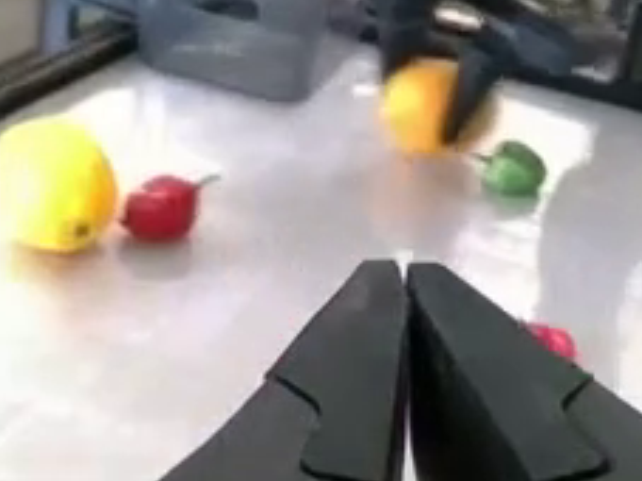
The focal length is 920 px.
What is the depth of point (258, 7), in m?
0.588
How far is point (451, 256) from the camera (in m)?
0.461
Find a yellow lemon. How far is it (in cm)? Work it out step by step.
Position in the image: (55, 174)
Opposite edges: (48, 121), (65, 253)
Span in pixels = √((65 − 48)² + (253 − 121)²) = 133 px
Physical span ≈ 5.8 cm
Distance = focal length × physical span / span in pixels = 920 × 5.8 / 133 = 40.1 cm
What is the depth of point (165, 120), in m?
0.556
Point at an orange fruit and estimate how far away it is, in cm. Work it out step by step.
Position in the image: (419, 89)
Opposite edges: (436, 60), (436, 151)
Span in pixels = 151 − 60 = 91 px
Physical span ≈ 5.4 cm
Distance = focal length × physical span / span in pixels = 920 × 5.4 / 91 = 54.6 cm
